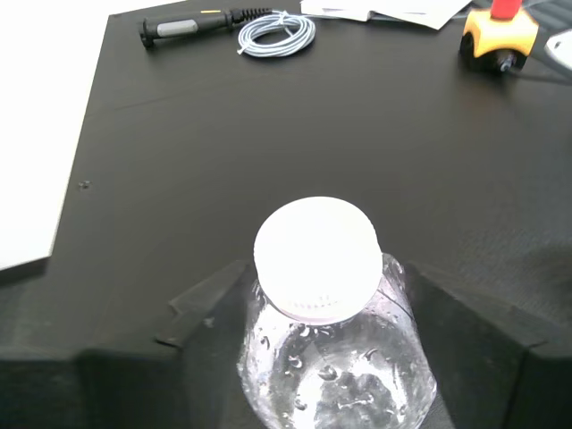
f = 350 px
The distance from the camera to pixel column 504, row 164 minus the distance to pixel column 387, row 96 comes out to -10.5 cm.
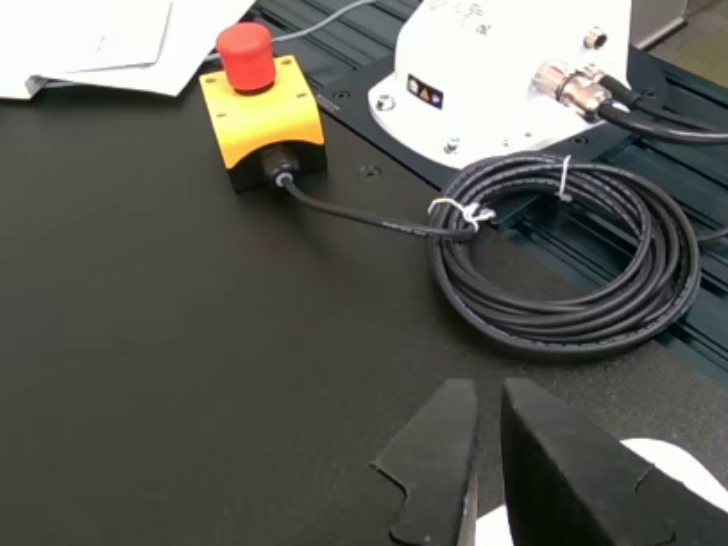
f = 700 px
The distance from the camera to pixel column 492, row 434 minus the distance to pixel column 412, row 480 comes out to 28.4 cm.
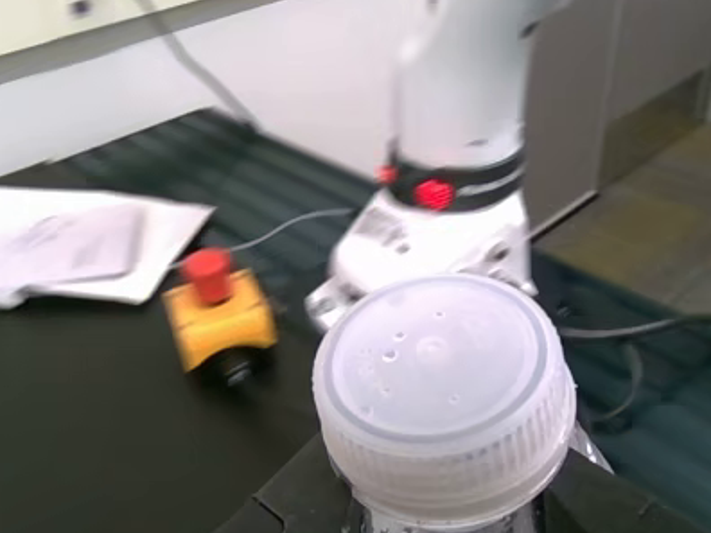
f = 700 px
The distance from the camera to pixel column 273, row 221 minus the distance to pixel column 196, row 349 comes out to 25.0 cm.
